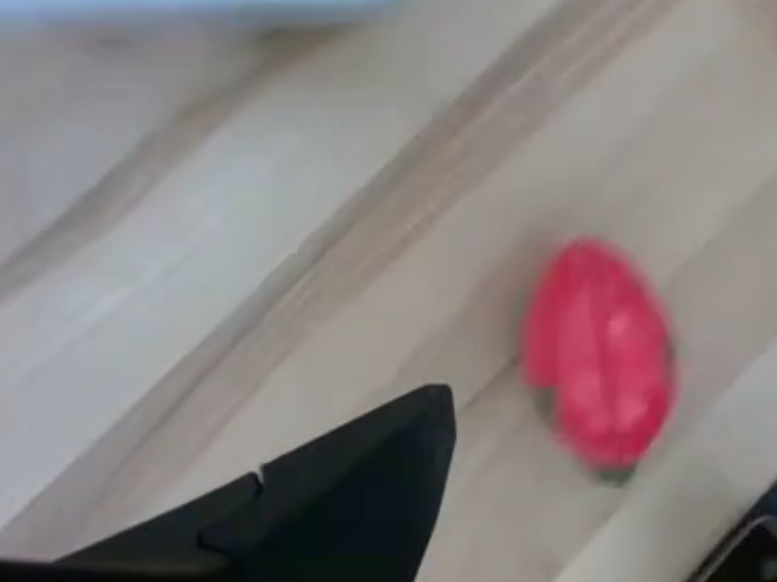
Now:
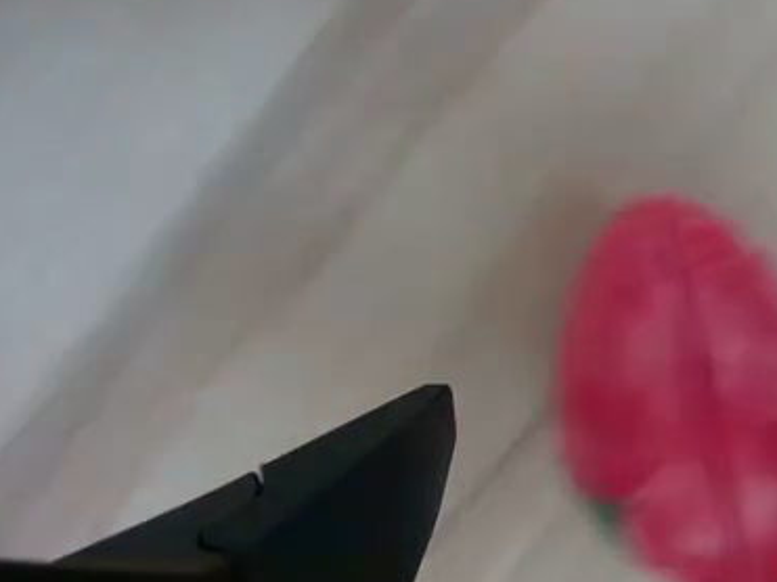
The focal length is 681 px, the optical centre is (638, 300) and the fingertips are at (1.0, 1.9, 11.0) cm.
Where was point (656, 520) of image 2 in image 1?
[574, 417]
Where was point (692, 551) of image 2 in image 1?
[591, 434]
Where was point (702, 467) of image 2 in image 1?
[600, 390]
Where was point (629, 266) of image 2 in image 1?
[570, 276]
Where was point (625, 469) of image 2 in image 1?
[560, 387]
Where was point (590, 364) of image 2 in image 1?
[544, 330]
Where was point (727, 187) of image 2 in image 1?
[629, 238]
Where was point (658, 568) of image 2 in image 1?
[573, 443]
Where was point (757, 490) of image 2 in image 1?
[627, 403]
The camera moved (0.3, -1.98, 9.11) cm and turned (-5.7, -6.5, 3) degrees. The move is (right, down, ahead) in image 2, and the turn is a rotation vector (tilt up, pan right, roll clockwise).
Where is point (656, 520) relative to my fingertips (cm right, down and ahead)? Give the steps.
In image 1: (574, 417)
Lens distortion: small
With the camera's turn undone = (574, 417) rotated by (5.7, 6.5, -3) degrees = (656, 349)
Parallax in y = 349 - 520 = -171 px
Pixels from centre = 349 - 300 = 49 px
Depth = (focal length × move down - pixels from centre × move ahead) / parallax = (681 × (-1.98) - 49 × 9.11) / (-171) = (-1348.38 - 446.39) / (-171) = -1794.77 / (-171) = 10.5 cm
Right of the camera = (x - centre x) × depth / focal length = (656 - 638) × 10.5 / 681 = 0.3 cm
Down from the camera = (y - centre y) × depth / focal length = (520 - 300) × 10.5 / 681 = 3.4 cm
From the fingertips = (right, down, depth) - fingertips = (0.3, 3.4, 10.5) - (1.0, 1.9, 11.0) = (-0.7, 1.5, -0.5) cm
Between the fingers? maybe
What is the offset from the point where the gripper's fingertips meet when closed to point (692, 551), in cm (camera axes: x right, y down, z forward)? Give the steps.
In image 1: (591, 434)
Lens distortion: small
With the camera's turn undone = (591, 434) rotated by (5.7, 6.5, -3) degrees = (674, 365)
Parallax in y = 365 - 551 = -186 px
Pixels from centre = 365 - 300 = 65 px
Depth = (focal length × move down - pixels from centre × move ahead) / parallax = (681 × (-1.98) - 65 × 9.11) / (-186) = (-1348.38 - 592.15) / (-186) = -1940.53 / (-186) = 10.4 cm
Right of the camera = (x - centre x) × depth / focal length = (692 - 638) × 10.4 / 681 = 0.8 cm
Down from the camera = (y - centre y) × depth / focal length = (551 - 300) × 10.4 / 681 = 3.8 cm
From the fingertips = (right, down, depth) - fingertips = (0.8, 3.8, 10.4) - (1.0, 1.9, 11.0) = (-0.2, 1.9, -0.6) cm
Between the fingers? maybe
